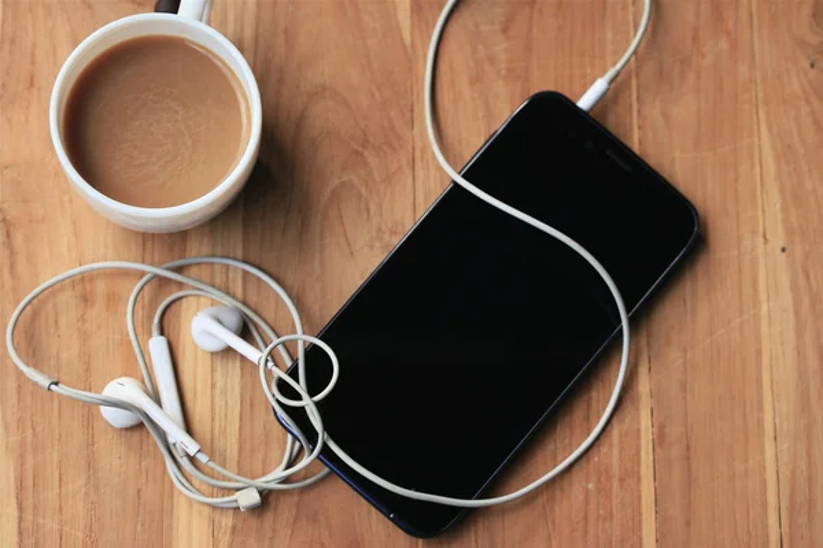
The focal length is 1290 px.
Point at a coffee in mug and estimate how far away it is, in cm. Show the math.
Location: (155, 122)
Edge pixels: (63, 134), (247, 110)
Size in the image = sqrt((247 - 63)**2 + (134 - 110)**2) = 186 px
Real size ~ 6.1 cm
Distance from the camera = focal length * real size / size in the image = 1290 * 6.1 / 186 = 42.3 cm
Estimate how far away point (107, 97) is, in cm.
42.5
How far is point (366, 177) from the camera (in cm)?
47.1
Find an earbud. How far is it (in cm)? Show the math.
Location: (147, 407)
Edge pixels: (104, 388), (207, 458)
Size in the image = sqrt((207 - 104)**2 + (458 - 388)**2) = 125 px
Real size ~ 4.3 cm
Distance from the camera = focal length * real size / size in the image = 1290 * 4.3 / 125 = 44.4 cm
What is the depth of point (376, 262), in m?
0.468
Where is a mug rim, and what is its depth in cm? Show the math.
Location: (179, 207)
Edge pixels: (50, 122), (261, 119)
Size in the image = sqrt((261 - 50)**2 + (122 - 119)**2) = 211 px
Real size ~ 6.8 cm
Distance from the camera = focal length * real size / size in the image = 1290 * 6.8 / 211 = 41.6 cm
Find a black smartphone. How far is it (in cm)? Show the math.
Location: (490, 310)
Edge pixels: (354, 487), (622, 145)
Size in the image = sqrt((622 - 354)**2 + (487 - 145)**2) = 434 px
Real size ~ 15.6 cm
Distance from the camera = focal length * real size / size in the image = 1290 * 15.6 / 434 = 46.4 cm
